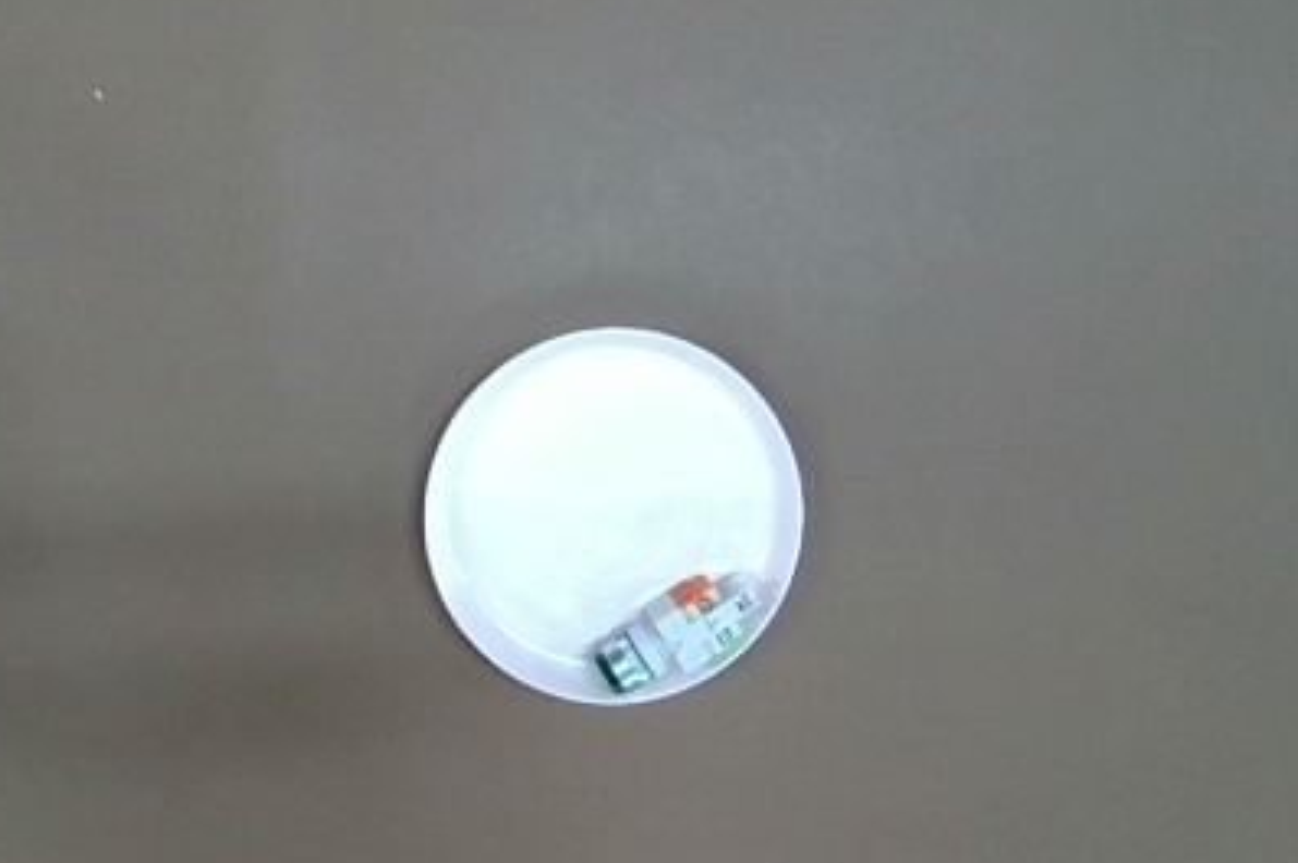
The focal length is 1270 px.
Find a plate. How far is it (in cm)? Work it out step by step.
Pixel: (613, 469)
Edge pixels: (426, 516), (802, 516)
Apparent size = 802 - 426 = 376 px
Real size ≈ 18.4 cm
Depth = focal length * real size / apparent size = 1270 * 18.4 / 376 = 62.1 cm
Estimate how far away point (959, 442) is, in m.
0.631
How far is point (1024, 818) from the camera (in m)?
0.649
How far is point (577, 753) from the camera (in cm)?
64.4
